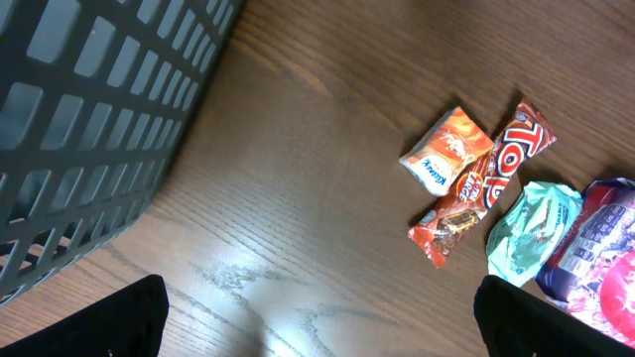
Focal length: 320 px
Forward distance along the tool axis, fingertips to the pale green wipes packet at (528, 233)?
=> Something like 181 mm.
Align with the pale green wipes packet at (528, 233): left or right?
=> I'd say right.
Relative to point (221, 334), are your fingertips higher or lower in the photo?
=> The fingertips are higher in the photo.
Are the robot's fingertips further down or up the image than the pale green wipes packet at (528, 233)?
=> The robot's fingertips are further down in the image.
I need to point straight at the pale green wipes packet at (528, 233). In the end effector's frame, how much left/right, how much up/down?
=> It's 200 mm to the right and 109 mm down in the gripper's frame.
